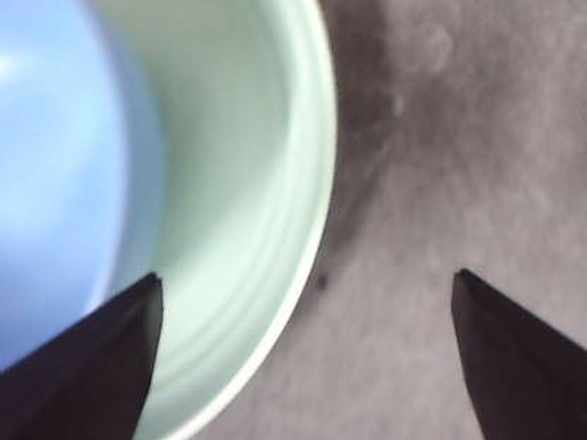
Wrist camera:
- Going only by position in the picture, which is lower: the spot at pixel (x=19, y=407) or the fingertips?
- the spot at pixel (x=19, y=407)
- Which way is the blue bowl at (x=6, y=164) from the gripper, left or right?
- left
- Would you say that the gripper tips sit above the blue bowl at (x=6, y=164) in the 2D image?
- no
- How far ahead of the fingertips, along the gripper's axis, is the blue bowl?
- 9.5 centimeters
